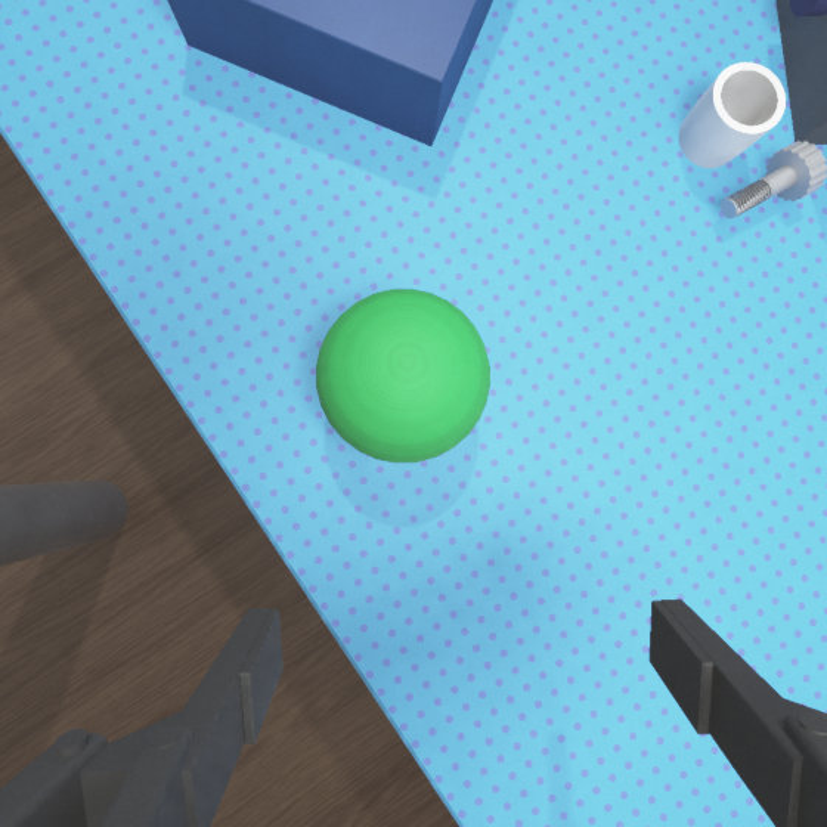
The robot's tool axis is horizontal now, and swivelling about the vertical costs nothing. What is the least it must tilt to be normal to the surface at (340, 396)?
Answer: 40°
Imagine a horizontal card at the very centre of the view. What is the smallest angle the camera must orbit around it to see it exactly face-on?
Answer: 6°
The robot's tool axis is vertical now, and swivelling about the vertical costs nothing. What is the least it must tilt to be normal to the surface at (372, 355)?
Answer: 22°
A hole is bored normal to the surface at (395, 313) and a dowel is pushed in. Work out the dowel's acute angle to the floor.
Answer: 56°
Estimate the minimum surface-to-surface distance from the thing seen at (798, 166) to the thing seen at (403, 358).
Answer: 134 mm
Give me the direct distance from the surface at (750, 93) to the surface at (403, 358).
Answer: 206 mm
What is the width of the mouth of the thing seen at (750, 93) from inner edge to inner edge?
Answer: 25 mm
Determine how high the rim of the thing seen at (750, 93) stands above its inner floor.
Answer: 29 mm
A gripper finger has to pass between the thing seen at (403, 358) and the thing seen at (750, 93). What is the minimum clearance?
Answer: 140 mm
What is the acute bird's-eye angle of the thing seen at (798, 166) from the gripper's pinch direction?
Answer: 28°
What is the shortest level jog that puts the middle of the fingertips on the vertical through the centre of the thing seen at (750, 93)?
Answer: 236 mm
